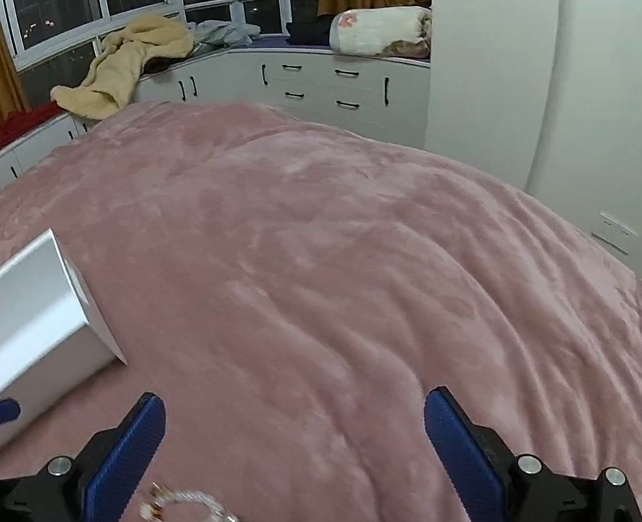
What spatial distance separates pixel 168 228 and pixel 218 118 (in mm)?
356

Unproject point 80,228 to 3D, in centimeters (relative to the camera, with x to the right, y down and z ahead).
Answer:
(-42.3, -6.9, 50.4)

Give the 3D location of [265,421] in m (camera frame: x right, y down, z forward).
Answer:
(-0.049, 0.144, 0.284)

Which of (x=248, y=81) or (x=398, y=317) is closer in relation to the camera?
(x=398, y=317)

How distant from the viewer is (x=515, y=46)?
71.7 cm

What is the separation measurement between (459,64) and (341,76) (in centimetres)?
78.7

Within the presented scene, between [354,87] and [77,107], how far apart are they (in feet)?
4.47

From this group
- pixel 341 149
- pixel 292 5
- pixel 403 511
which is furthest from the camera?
pixel 292 5

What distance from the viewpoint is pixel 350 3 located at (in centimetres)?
164.5

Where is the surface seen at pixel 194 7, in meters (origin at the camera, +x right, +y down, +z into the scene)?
(-0.910, -1.998, 1.999)

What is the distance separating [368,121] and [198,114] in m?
1.06

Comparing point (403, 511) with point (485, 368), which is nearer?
point (403, 511)

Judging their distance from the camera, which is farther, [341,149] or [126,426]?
[341,149]

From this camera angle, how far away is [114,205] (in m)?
0.55

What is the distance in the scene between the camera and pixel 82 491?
0.05m

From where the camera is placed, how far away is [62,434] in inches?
10.35

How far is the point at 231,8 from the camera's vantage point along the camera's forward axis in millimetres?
2249

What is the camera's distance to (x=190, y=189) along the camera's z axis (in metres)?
0.56

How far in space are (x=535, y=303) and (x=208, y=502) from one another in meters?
0.40

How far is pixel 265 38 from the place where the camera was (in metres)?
1.99

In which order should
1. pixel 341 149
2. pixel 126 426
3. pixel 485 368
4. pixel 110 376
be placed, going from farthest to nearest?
pixel 341 149, pixel 110 376, pixel 485 368, pixel 126 426

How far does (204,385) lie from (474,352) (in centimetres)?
27.1

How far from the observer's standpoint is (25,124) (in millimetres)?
1143
